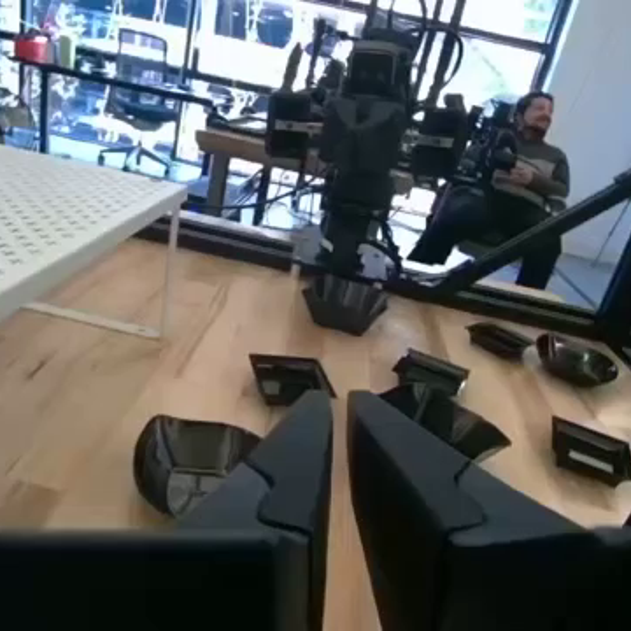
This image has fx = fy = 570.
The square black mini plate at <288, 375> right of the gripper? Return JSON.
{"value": false}

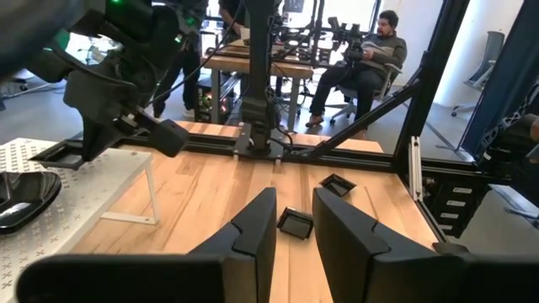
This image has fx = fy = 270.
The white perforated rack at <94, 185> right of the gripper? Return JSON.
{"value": false}

